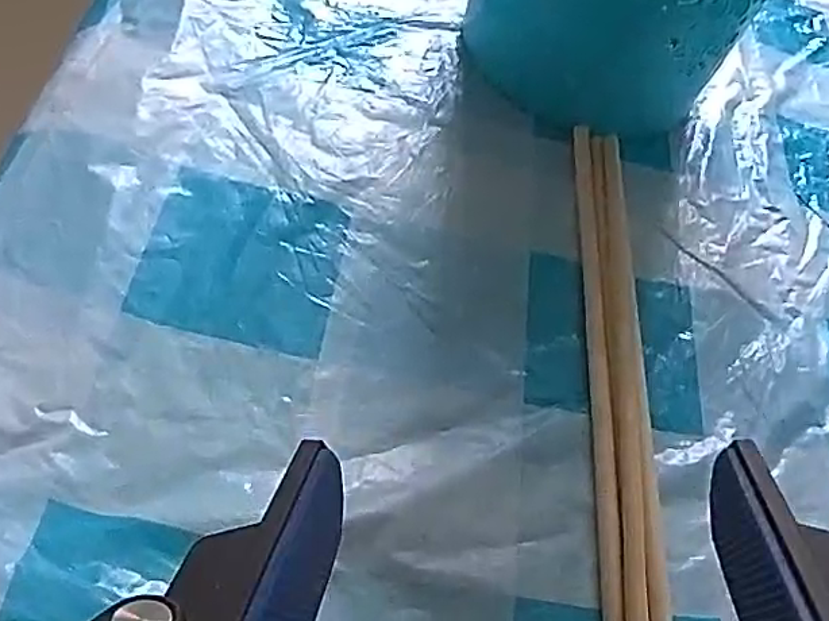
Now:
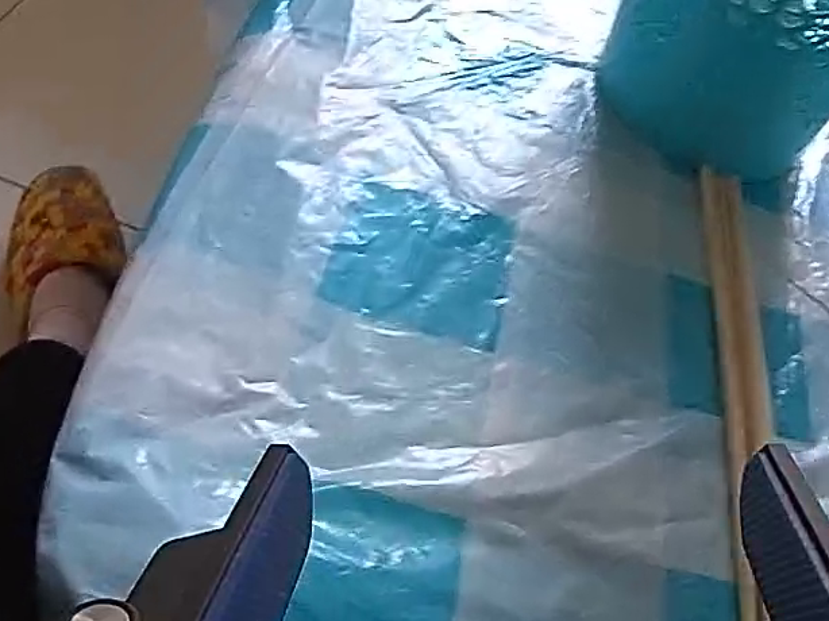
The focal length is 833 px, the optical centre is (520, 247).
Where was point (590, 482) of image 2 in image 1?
[426, 501]
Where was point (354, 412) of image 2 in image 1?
[158, 437]
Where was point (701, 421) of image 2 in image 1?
[562, 420]
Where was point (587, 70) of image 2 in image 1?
[449, 31]
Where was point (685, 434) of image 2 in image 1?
[542, 436]
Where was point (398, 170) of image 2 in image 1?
[222, 163]
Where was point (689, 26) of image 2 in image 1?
out of view
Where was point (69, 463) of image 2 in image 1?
out of view
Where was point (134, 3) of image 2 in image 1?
[52, 3]
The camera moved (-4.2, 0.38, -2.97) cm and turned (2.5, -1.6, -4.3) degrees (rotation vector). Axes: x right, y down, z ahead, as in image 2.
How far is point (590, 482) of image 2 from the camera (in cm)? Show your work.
Same point in image 1: (426, 501)
Lens distortion: too large to triangulate
Estimated depth ~ 22.2 cm
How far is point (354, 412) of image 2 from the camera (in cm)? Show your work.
Same point in image 1: (158, 437)
Lens distortion: too large to triangulate
Estimated depth ~ 21.3 cm
